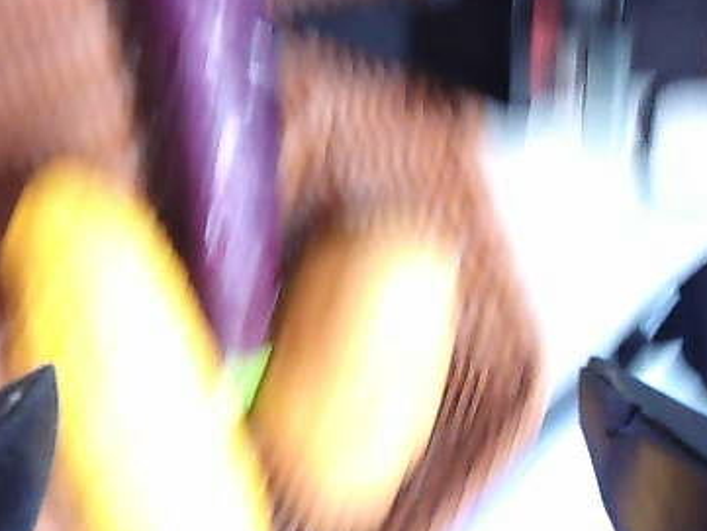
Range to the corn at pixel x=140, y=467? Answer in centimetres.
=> Close to 25.0 cm.
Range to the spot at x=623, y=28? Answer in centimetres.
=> Close to 22.9 cm.
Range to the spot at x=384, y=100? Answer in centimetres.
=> Close to 33.2 cm.
